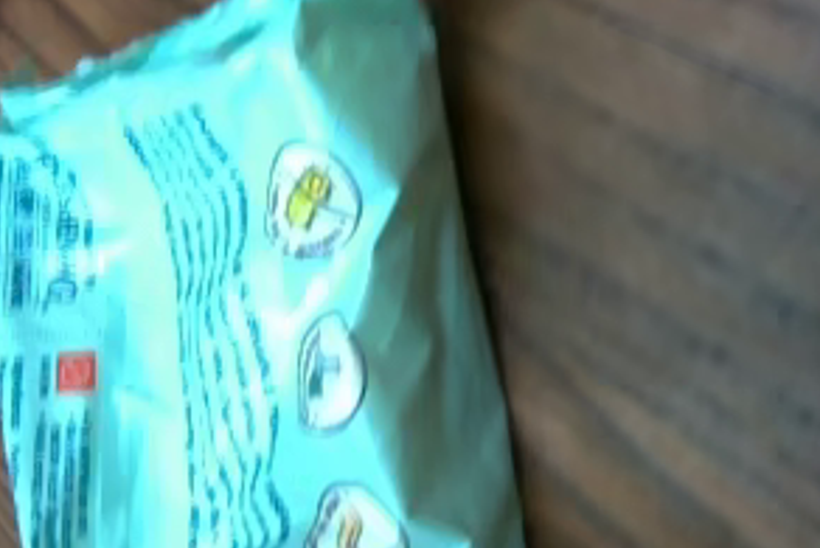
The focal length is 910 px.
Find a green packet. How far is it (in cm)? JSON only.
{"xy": [254, 403], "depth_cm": 10.1}
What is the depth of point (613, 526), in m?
0.105
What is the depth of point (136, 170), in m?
0.108
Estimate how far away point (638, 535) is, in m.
0.103
